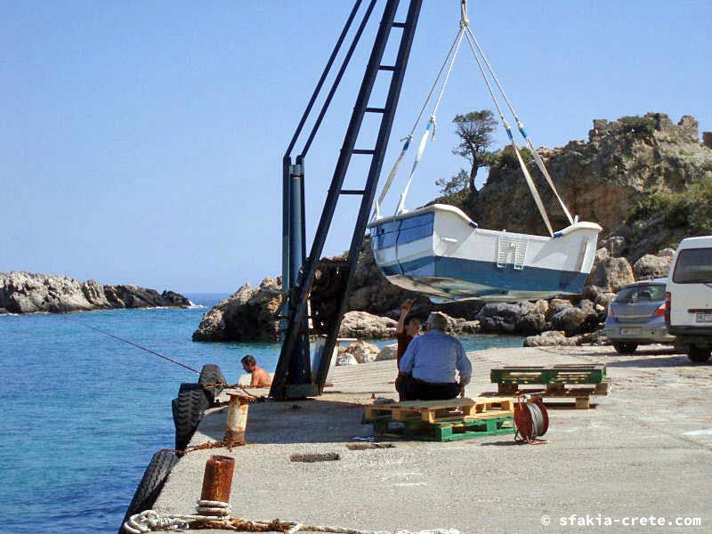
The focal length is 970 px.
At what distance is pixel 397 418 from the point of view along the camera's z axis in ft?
37.4

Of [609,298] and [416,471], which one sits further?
[609,298]

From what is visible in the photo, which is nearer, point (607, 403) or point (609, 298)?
point (607, 403)

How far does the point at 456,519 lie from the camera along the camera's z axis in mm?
7254

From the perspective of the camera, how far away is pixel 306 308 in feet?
52.7

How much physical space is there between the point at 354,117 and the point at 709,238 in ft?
30.5

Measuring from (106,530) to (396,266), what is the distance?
5.61 m

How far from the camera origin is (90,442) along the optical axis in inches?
917

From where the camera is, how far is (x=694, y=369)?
772 inches

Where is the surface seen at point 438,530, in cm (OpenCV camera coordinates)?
(57, 184, 673)

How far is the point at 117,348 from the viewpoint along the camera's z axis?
70.3 meters

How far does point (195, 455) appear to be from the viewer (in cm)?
1052

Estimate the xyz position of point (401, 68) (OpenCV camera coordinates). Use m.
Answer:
(0.70, -3.03, 14.80)

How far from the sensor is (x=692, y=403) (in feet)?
46.8

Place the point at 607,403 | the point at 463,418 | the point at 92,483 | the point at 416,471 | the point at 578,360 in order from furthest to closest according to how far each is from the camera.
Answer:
1. the point at 578,360
2. the point at 92,483
3. the point at 607,403
4. the point at 463,418
5. the point at 416,471

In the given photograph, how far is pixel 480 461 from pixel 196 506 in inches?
130

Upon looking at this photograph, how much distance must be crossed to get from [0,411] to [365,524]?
27.0 metres

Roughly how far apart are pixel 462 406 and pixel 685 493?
152 inches

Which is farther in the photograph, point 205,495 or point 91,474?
point 91,474

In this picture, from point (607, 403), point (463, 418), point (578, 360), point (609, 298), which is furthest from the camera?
point (609, 298)

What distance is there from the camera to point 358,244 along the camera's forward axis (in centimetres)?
1533

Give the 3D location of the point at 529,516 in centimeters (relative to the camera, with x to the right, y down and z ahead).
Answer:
(131, 188, 728)

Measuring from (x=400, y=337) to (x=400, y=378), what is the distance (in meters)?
2.15
